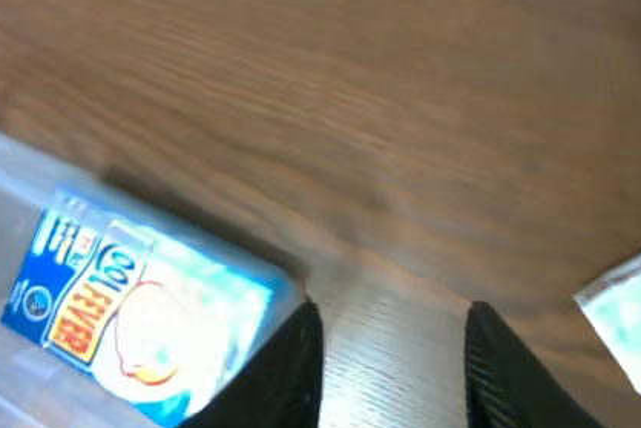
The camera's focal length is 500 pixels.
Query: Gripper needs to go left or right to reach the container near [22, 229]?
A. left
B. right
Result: A.
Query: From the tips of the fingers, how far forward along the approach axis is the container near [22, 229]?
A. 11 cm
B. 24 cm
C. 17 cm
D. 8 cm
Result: B.
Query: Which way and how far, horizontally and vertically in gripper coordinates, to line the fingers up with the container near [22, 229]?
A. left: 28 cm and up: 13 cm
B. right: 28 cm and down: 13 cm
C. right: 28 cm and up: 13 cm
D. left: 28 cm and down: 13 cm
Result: D.
